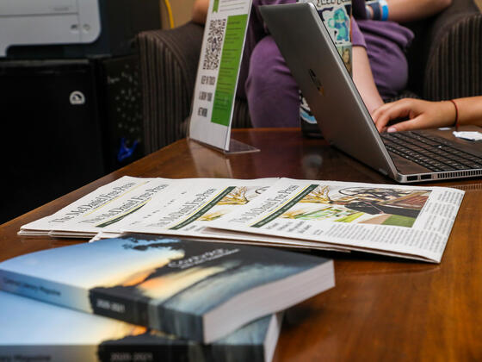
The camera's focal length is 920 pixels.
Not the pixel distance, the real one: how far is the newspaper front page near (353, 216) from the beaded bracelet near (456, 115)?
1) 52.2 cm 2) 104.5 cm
1) 52.2 cm
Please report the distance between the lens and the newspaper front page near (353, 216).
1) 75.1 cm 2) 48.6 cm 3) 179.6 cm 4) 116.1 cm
1) 75.1 cm
